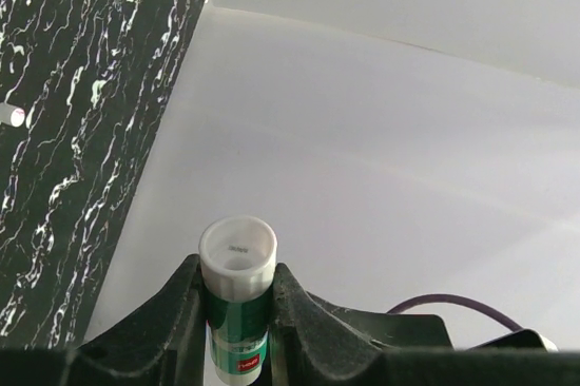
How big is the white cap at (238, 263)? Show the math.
Actual size: about 2.3 cm
Endpoints: (238, 216), (238, 301)
Size in pixels = 301 - 216 = 85 px
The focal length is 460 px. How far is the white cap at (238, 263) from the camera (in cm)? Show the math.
Distance from the camera = focal length * actual size / size in pixels = 460 * 2.3 / 85 = 12.4 cm
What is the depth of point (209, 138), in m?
0.885
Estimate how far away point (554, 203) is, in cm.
75.5
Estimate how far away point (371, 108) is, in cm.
83.8
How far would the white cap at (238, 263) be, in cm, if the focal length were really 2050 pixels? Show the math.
Distance from the camera = focal length * actual size / size in pixels = 2050 * 2.3 / 85 = 55.5 cm
